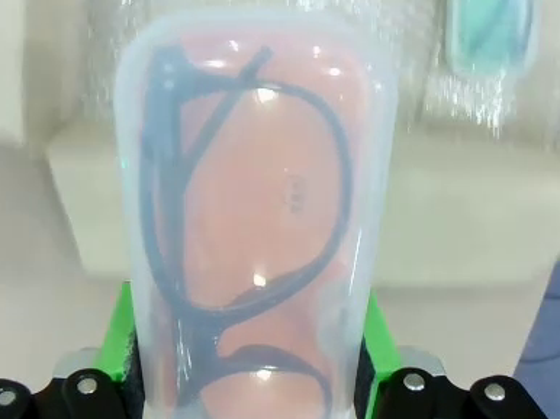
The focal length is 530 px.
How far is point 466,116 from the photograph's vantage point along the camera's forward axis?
13.41 inches

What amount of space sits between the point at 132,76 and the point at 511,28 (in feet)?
0.909

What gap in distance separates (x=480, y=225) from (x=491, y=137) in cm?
7.4

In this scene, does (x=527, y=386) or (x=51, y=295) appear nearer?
(x=51, y=295)

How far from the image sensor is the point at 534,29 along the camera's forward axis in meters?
0.300

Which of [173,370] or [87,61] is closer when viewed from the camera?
[173,370]

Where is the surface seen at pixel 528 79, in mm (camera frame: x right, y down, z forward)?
(175, -90, 331)

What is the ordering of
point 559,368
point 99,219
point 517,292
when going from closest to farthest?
point 99,219
point 517,292
point 559,368

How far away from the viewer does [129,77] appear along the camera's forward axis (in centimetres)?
10.4

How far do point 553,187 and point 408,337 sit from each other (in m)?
0.198

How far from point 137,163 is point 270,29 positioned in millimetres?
40

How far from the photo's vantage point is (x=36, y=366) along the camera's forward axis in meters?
0.391

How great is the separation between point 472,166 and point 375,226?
0.193 meters

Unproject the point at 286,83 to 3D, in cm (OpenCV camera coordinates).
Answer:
(0.1, -2.5, 10.4)

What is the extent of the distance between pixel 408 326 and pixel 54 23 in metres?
0.348

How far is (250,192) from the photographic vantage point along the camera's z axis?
0.365 ft

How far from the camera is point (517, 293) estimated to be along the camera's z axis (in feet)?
1.416

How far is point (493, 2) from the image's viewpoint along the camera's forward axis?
292 mm

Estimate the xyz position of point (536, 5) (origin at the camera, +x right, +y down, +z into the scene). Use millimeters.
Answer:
(166, -130, 293)

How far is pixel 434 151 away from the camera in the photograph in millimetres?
303

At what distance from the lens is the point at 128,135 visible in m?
0.108

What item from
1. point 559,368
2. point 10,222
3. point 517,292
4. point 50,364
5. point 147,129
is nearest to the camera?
point 147,129

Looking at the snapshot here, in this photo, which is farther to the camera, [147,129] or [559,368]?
[559,368]
